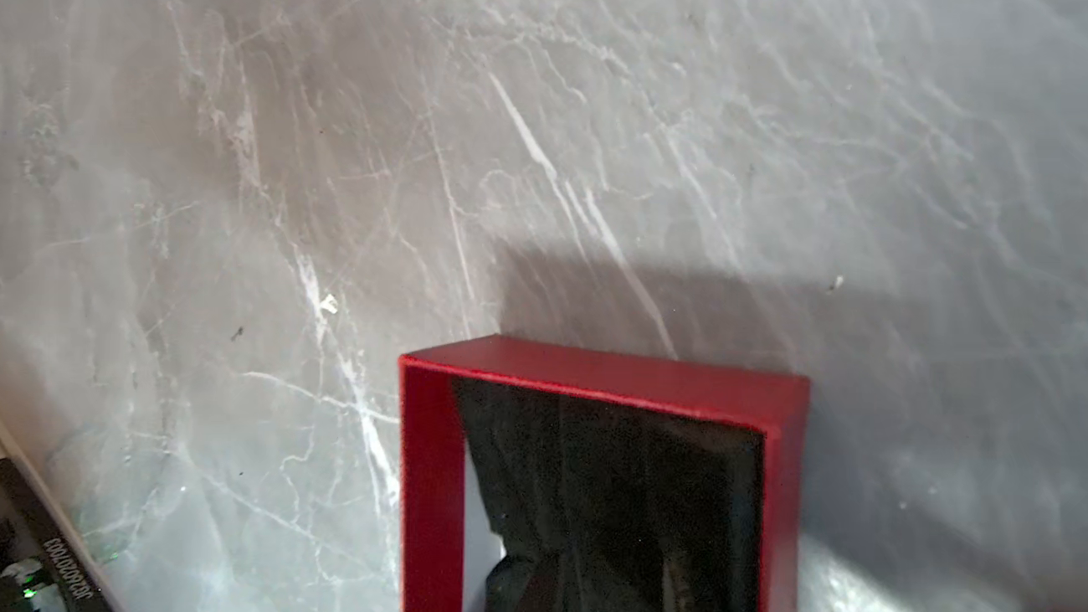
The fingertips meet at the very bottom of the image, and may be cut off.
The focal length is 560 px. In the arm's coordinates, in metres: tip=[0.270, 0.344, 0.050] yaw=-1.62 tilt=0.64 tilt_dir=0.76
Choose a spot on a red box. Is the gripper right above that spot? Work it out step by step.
Red box: pixel (758, 401)
Where the gripper would land: (660, 535)
Offset right in the image: about 0.020 m
Offset up in the image: about 0.028 m
Image right, in the arm's axes = (cos(yaw), sin(yaw)) = (cos(-1.62), sin(-1.62)) = (-0.049, -0.999)
Image up, in the arm's axes = (-sin(yaw), cos(yaw)) = (0.999, -0.049)
Move = offset right * image right + offset up * image up = 0.020 * (-0.049, -0.999) + 0.028 * (0.999, -0.049) = (0.027, -0.021) m
New position = tip + move = (0.270, 0.344) + (0.027, -0.021) = (0.297, 0.323) m
Length of the move = sqrt(0.027^2 + (-0.021)^2) = 0.034 m
Lined up (within 0.02 m)? 0.034 >= 0.02, so no
